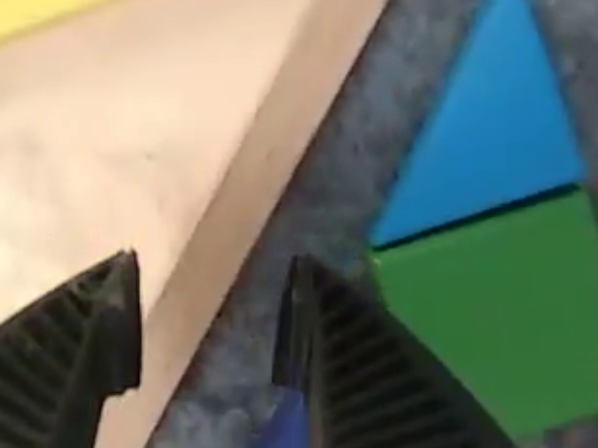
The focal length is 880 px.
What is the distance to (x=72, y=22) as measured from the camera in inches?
5.17

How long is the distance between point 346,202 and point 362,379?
4.6 centimetres

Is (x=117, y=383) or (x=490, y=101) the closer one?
(x=117, y=383)

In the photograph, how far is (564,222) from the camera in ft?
0.464

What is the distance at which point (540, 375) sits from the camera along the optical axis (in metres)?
0.147

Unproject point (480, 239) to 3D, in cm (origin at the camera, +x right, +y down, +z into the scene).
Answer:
(2.8, 0.2, 14.1)

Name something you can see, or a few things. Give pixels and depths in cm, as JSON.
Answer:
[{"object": "blue triangle", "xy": [486, 115], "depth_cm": 13.6}, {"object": "green square", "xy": [515, 307], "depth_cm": 14.4}]

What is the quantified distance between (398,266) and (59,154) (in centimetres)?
5.6

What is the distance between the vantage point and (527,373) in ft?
0.482

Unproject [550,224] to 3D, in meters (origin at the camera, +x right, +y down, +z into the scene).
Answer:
(0.038, 0.000, 0.141)

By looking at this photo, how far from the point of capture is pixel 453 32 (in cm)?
14.1

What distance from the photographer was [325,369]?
0.105 metres

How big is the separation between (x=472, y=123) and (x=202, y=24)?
4.3 centimetres

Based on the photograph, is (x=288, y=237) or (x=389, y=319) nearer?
(x=389, y=319)

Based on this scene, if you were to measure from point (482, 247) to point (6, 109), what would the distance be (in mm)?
77

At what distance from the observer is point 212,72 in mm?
135

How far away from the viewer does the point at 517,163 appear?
138mm
